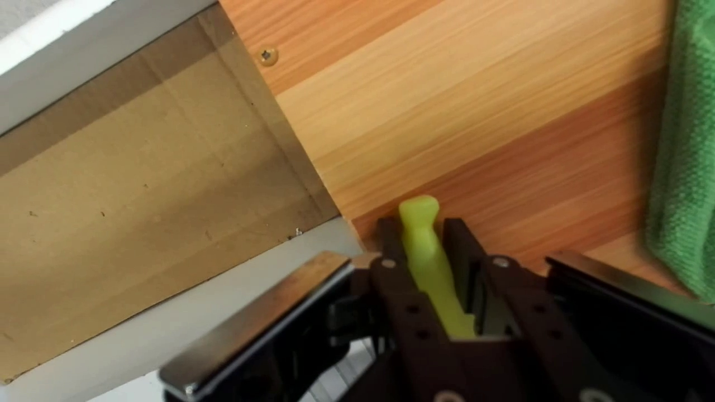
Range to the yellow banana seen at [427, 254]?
roughly 15.5 cm
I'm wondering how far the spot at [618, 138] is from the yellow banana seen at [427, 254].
roughly 8.3 cm
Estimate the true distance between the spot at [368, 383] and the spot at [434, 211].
roughly 9.0 cm
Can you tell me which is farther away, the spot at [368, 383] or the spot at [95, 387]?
the spot at [95, 387]
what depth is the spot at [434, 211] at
roughly 16.2 cm
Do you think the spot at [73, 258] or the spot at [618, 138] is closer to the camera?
the spot at [618, 138]
